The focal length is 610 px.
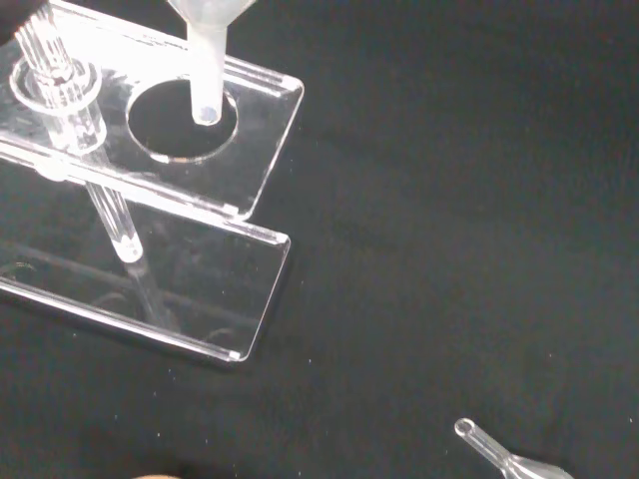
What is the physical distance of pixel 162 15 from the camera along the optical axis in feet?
1.716

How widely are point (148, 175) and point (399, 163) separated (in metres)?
0.269

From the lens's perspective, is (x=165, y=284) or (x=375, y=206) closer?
(x=165, y=284)

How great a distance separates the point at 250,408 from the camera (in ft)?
1.255

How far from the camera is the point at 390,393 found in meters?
0.395

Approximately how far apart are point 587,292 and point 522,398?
0.320ft

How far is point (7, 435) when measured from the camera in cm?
36.3

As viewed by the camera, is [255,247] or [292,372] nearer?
[292,372]

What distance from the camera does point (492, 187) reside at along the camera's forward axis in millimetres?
475

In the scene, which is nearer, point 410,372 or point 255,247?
point 410,372

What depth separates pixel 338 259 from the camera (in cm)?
43.5

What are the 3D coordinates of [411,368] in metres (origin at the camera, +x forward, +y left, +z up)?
(0.404, -0.059, -0.085)

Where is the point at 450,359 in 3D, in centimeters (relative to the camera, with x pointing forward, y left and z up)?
(40.9, -8.6, -8.0)

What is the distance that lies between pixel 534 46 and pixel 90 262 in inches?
16.36

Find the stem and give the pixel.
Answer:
(207,75)

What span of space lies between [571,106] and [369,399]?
31.0cm

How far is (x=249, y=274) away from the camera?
1.384 ft

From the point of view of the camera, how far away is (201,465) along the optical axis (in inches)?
14.38
